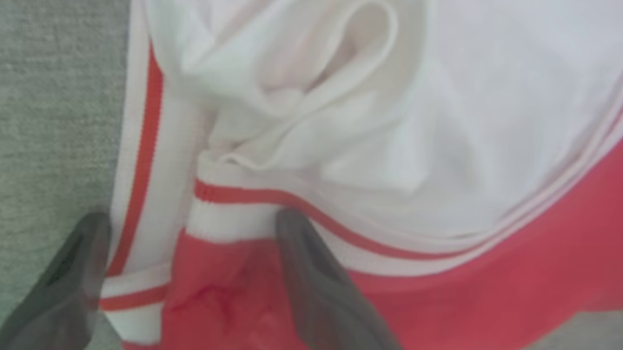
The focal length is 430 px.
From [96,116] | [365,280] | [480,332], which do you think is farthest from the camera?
[480,332]

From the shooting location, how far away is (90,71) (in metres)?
0.083

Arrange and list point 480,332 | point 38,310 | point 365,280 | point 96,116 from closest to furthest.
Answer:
point 38,310, point 96,116, point 365,280, point 480,332

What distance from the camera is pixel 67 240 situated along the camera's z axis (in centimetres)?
7.9

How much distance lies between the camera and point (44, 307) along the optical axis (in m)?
0.065

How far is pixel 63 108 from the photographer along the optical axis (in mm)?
82

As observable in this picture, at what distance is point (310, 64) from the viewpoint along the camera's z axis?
0.098 meters

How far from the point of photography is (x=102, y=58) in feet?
0.276

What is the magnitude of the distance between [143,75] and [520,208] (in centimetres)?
10.5

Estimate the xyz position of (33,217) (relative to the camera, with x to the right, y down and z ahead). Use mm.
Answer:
(-60, 9, 82)

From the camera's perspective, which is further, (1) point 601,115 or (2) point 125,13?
(1) point 601,115

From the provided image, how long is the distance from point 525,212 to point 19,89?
13.2 centimetres

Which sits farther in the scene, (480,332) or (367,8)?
(480,332)

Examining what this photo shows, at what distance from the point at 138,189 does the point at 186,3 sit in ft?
0.135

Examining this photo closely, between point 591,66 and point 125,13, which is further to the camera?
point 591,66

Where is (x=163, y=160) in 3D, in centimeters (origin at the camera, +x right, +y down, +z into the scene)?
(-3.3, -0.4, 9.2)

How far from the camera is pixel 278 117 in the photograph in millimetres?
96

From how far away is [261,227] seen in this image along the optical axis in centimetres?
10.4

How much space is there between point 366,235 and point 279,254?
2.7cm

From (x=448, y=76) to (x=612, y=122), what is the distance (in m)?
0.055

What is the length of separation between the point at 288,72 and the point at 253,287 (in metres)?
0.052

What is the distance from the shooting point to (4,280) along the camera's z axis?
0.269 feet

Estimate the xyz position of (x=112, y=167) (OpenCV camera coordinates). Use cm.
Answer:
(-4.3, -0.2, 8.8)
